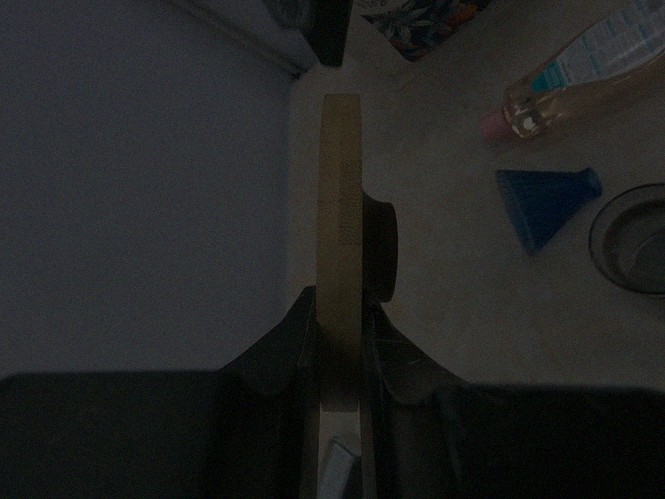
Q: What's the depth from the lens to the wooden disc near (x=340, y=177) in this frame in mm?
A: ~107 mm
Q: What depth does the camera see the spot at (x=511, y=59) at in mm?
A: ~503 mm
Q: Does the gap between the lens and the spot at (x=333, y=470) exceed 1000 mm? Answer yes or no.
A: no
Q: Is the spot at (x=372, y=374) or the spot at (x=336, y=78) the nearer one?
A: the spot at (x=372, y=374)
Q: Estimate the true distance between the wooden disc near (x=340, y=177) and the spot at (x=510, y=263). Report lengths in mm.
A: ~394 mm
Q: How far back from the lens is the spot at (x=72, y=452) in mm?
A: ~30 mm
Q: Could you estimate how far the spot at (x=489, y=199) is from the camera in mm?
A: ~486 mm
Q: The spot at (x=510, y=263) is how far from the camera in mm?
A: ~450 mm
